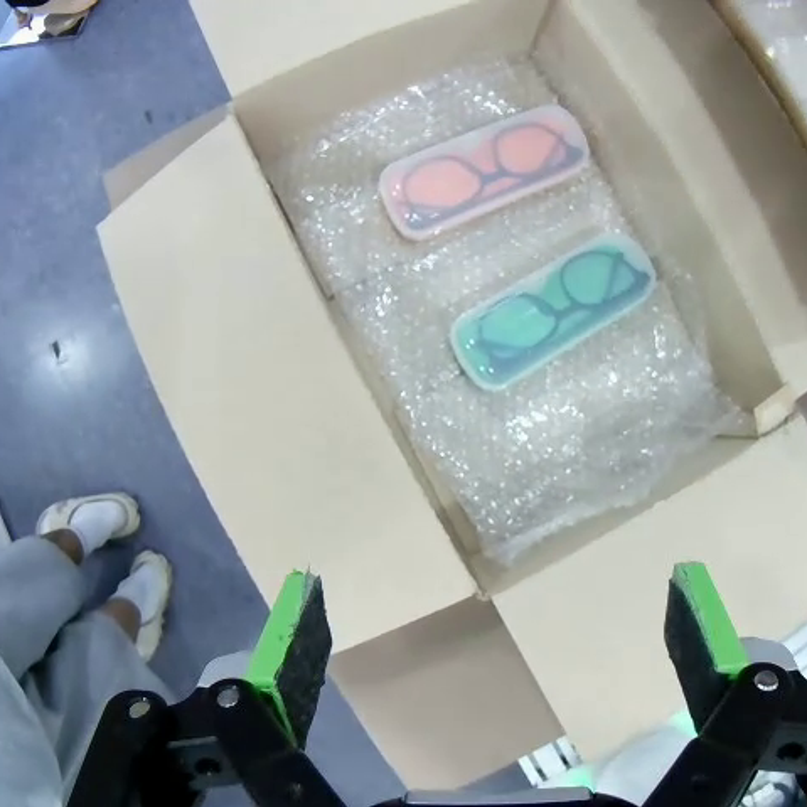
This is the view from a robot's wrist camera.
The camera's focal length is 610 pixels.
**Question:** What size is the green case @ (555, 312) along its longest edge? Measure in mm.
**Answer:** 160

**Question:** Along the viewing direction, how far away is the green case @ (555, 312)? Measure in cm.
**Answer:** 42.9

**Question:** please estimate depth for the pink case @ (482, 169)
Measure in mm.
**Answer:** 434

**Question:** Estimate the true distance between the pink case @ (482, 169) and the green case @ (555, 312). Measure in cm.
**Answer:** 12.3

